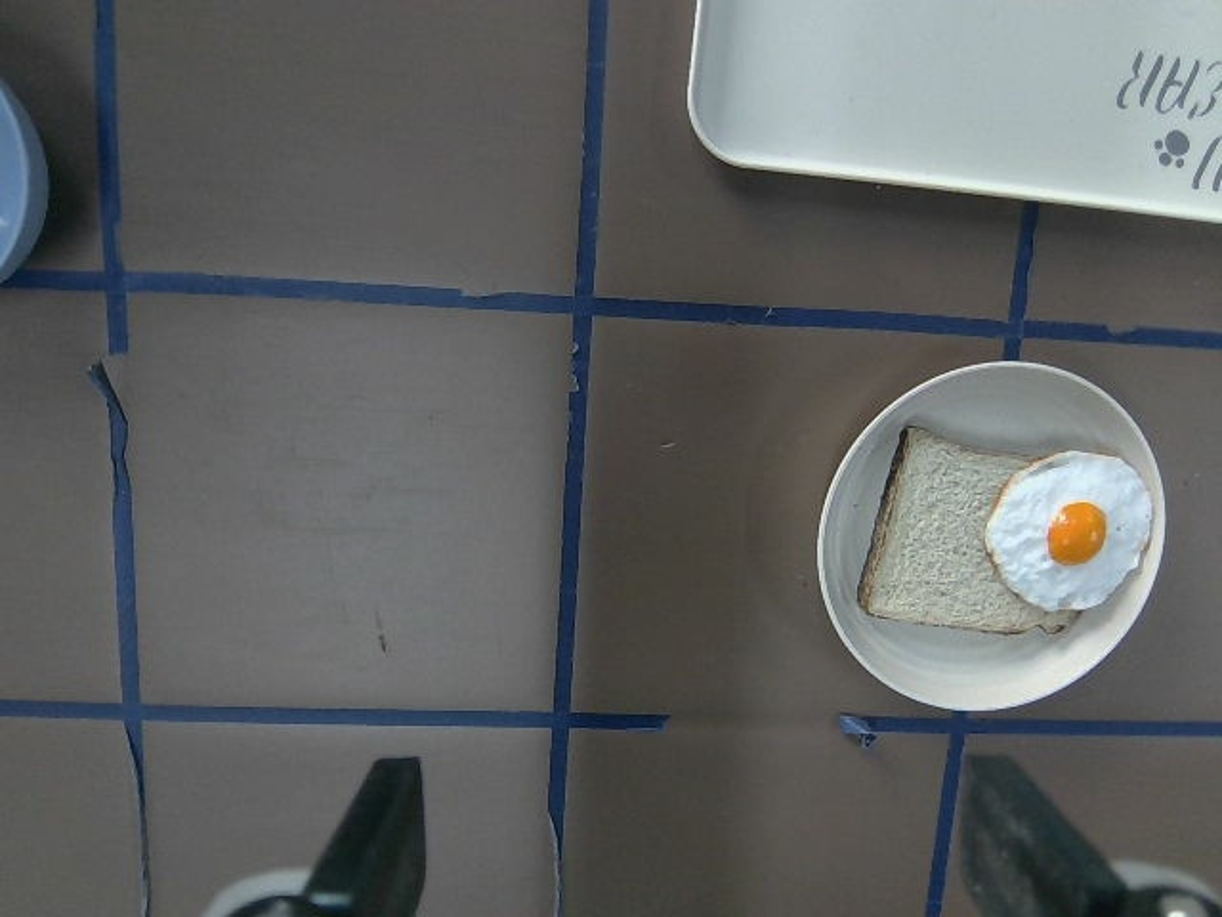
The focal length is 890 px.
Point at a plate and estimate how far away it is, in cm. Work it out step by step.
Position in the image: (1033, 409)
Edge pixels: (863, 664), (1119, 408)
Apparent span = √((1119 - 863)² + (664 - 408)²) = 362 px
Real span ≈ 19.7 cm
Distance = focal length × real span / apparent span = 890 × 19.7 / 362 = 48.4 cm
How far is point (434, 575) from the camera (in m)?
0.496
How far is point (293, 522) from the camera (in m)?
0.484
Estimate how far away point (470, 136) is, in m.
0.455
